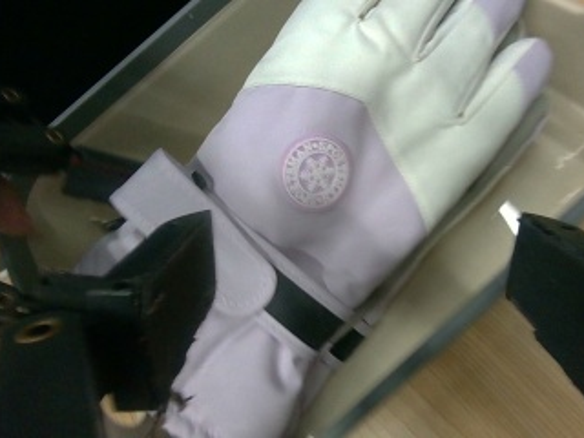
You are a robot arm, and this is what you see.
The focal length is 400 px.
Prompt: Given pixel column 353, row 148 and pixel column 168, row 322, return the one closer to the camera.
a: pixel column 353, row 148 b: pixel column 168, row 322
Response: b

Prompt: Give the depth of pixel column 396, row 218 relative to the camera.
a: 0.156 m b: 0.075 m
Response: a

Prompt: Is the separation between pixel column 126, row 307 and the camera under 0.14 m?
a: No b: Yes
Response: b

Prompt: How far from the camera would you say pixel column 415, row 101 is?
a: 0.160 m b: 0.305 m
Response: a

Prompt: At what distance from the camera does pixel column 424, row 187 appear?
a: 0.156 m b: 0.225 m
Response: a

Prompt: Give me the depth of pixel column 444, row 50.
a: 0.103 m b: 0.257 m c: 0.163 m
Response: c

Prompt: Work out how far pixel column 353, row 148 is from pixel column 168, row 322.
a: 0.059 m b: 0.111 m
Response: b

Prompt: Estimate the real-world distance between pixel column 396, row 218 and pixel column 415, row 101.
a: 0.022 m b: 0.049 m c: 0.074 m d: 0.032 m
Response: b

